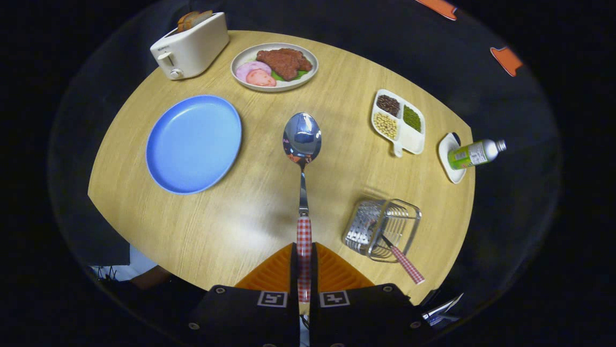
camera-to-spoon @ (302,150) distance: 17.9 centimeters
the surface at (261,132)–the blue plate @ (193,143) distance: 13.5 centimeters
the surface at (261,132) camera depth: 31.0 centimeters
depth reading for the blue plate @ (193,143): 27.5 centimeters
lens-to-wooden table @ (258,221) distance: 28.0 centimeters
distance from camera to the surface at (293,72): 32.4 centimeters
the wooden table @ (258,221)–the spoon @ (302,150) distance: 17.5 centimeters
